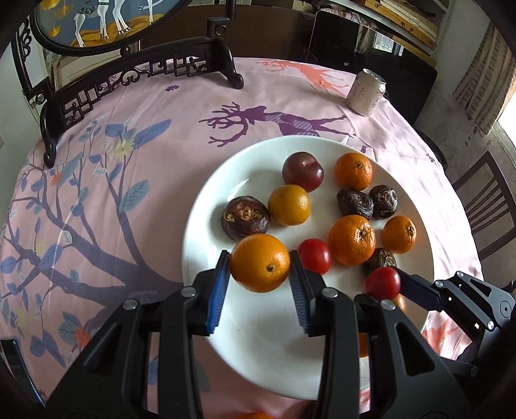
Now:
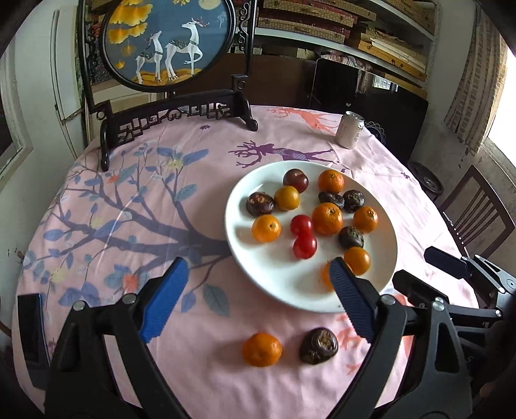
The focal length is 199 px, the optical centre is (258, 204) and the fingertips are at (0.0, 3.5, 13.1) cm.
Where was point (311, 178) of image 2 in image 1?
[325, 164]
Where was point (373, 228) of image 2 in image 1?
[409, 248]
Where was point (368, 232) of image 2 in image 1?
[401, 253]
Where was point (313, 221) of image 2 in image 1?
[331, 247]
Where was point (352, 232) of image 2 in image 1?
[385, 262]
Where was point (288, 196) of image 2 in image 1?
[292, 205]
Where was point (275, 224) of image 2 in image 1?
[277, 267]
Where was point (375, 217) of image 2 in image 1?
[414, 234]
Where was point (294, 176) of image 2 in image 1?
[301, 165]
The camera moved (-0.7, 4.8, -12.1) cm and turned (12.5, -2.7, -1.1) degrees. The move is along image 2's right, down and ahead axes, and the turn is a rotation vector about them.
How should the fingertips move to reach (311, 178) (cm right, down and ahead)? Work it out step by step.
Same point in image 1: (325, 164)
Lens distortion: small
With the camera's turn undone = (325, 164) rotated by (-12.5, 2.7, 1.1) degrees = (335, 209)
Disparity in y = 209 - 178 = 31 px
Pixels from centre = 209 - 204 = 5 px
Depth = (focal length * move down - pixels from centre * move ahead) / disparity = (199 * 4.8 - 5 * (-12.1)) / 31 = (955.2 - (-60.5)) / 31 = 1015.7 / 31 = 32.8 cm
Right of the camera ~ 9.2 cm
Down from the camera ~ -4.4 cm
From the fingertips = (right, down, depth) - fingertips = (9.2, -4.4, 32.8) - (0.0, 3.5, 13.1) = (9.2, -7.9, 19.7) cm
Between the fingers? no
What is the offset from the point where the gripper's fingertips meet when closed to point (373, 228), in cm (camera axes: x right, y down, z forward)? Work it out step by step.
Same point in image 1: (409, 248)
Lens distortion: too large to triangulate
Depth by eye ~ 26.3 cm
Right of the camera ~ 17.5 cm
Down from the camera ~ 3.6 cm
From the fingertips = (right, down, depth) - fingertips = (17.5, 3.6, 26.3) - (0.0, 3.5, 13.1) = (17.5, 0.1, 13.2) cm
Between the fingers? no
